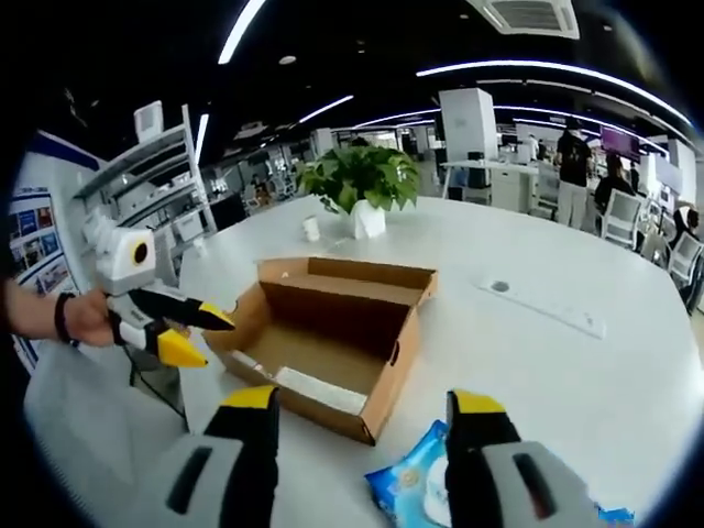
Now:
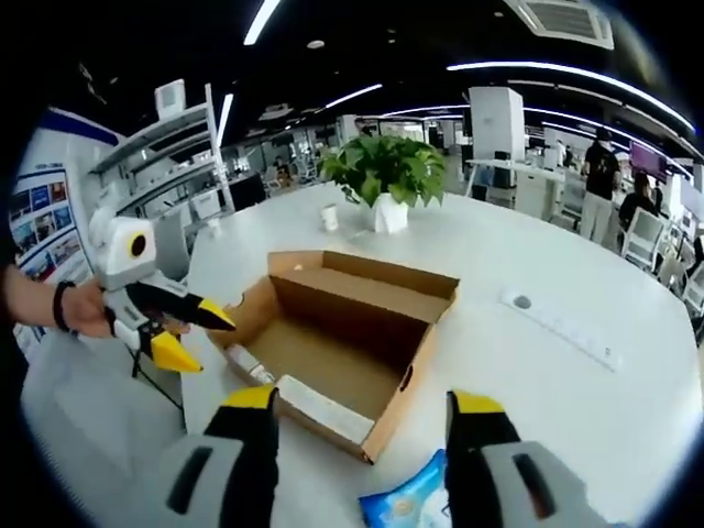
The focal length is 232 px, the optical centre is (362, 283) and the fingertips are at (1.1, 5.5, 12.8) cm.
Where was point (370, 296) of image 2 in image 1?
[353, 290]
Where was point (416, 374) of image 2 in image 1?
[404, 352]
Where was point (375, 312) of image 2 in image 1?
[359, 303]
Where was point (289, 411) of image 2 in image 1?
[289, 400]
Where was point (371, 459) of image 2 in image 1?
[370, 432]
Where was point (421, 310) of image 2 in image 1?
[402, 299]
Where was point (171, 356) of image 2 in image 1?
[177, 350]
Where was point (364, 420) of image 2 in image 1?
[359, 395]
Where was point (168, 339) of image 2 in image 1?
[174, 335]
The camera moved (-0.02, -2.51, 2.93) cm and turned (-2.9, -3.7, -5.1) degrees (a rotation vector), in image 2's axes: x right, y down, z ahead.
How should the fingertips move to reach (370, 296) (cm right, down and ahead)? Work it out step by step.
Match in image 1: (353, 290)
Lens distortion: small
Without the rotation = (353, 290) rotated by (2.9, 3.7, 5.1) degrees = (368, 278)
Shift in y = 278 - 296 = -18 px
Pixels from centre = 278 - 283 = -5 px
Depth = (focal length * move down - pixels from centre * move ahead) / shift = (232 * (-2.51) - (-5) * 2.93) / (-18) = (-582.32 - (-14.65)) / (-18) = -567.67 / (-18) = 31.5 cm
Right of the camera = (x - centre x) * depth / focal length = (370 - 362) * 31.5 / 232 = 1.1 cm
Down from the camera = (y - centre y) * depth / focal length = (296 - 283) * 31.5 / 232 = 1.8 cm
Offset = (right, down, depth) - fingertips = (1.1, 1.8, 31.5) - (1.1, 5.5, 12.8) = (0.0, -3.7, 18.7) cm
Between the fingers? no
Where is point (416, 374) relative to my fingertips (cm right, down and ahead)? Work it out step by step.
Match in image 1: (404, 352)
Lens distortion: too large to triangulate
Depth by eye ~ 22.6 cm
Right of the camera ~ 5.7 cm
Down from the camera ~ 9.6 cm
Offset = (right, down, depth) - fingertips = (5.7, 9.6, 22.6) - (1.1, 5.5, 12.8) = (4.6, 4.1, 9.8) cm
Between the fingers? no
